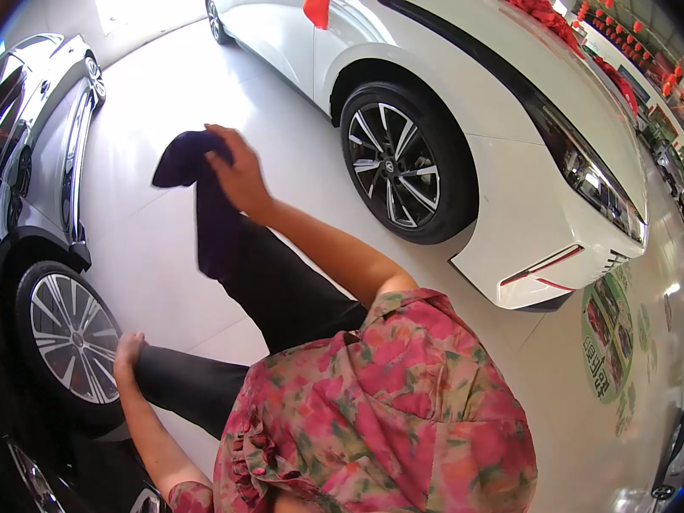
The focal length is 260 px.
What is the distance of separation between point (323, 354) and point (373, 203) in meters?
0.878

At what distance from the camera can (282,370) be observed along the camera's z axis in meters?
0.298

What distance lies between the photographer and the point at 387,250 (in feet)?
4.080

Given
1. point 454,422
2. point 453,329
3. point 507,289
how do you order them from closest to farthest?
1. point 454,422
2. point 453,329
3. point 507,289

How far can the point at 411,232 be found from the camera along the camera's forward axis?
0.949 metres

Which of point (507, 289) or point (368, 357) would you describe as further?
point (507, 289)

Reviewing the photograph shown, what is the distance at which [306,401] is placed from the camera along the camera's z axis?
24.0 cm

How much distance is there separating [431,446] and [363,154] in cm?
100.7

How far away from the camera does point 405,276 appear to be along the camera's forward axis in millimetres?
390

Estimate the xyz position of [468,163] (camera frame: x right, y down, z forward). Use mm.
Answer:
(300, -223, 548)

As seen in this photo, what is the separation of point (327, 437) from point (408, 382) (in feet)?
0.287

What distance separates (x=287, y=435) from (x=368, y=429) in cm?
10.5

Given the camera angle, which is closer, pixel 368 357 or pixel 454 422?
pixel 454 422

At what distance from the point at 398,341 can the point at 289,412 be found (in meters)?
0.137

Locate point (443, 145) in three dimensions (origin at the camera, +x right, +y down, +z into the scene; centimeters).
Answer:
(26.2, -28.6, 60.0)

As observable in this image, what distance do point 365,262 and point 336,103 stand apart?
81.0 centimetres

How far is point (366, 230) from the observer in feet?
4.266

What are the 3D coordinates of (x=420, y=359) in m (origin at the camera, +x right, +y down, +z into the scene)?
(0.069, 0.090, 0.210)

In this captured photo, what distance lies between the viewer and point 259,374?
0.371 m

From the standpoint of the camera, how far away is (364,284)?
1.287 feet

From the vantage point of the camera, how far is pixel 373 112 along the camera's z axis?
77.1 cm

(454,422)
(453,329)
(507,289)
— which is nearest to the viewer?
(454,422)
